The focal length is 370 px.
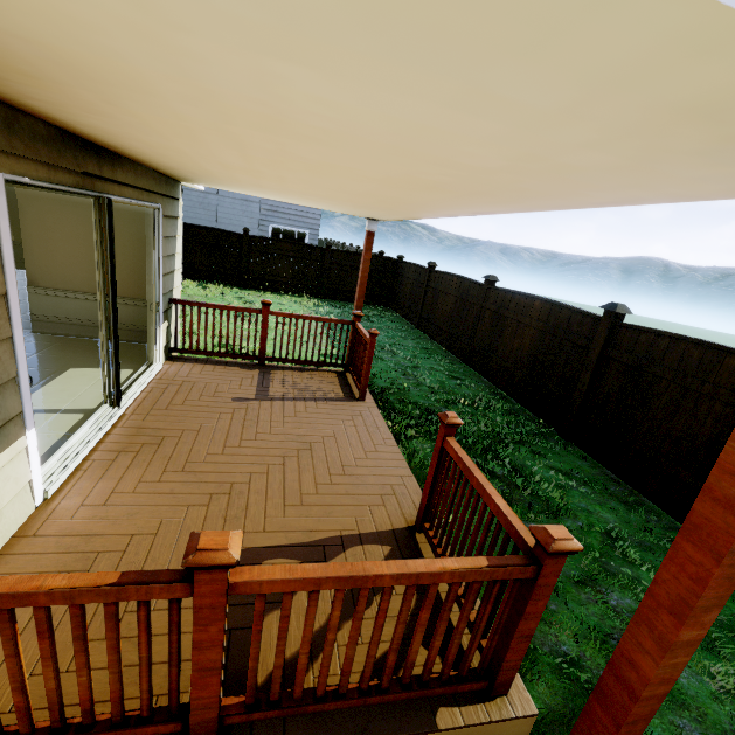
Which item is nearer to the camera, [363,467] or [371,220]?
[363,467]

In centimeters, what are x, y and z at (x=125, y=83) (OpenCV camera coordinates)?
(-84, -99, 131)

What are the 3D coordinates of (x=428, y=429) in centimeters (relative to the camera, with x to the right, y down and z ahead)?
(91, 93, 561)

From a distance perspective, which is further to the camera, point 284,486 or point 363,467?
point 363,467

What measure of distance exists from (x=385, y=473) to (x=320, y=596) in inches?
59.2

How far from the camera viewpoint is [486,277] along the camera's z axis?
886 cm

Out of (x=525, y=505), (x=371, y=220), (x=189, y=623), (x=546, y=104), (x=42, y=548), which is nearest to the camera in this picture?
(x=546, y=104)

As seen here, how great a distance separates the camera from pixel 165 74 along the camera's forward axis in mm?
1145

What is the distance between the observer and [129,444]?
3.45 m

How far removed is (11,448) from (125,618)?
1264 mm

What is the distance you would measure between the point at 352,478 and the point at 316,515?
2.07ft

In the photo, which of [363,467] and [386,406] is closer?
[363,467]

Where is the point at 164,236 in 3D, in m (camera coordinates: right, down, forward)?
(-2.69, -1.73, 4.95)

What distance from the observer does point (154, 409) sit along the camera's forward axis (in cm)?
412

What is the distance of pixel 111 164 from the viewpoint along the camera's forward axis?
3270 mm

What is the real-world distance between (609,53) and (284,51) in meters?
0.67

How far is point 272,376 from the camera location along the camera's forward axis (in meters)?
5.60

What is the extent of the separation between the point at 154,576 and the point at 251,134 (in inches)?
73.9

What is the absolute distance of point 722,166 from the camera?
1092 millimetres

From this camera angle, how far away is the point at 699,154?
3.40 feet

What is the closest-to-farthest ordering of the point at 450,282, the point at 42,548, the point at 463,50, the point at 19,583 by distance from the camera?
the point at 463,50 → the point at 19,583 → the point at 42,548 → the point at 450,282

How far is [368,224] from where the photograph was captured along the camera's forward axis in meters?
6.00

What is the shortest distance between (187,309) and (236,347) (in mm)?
3387
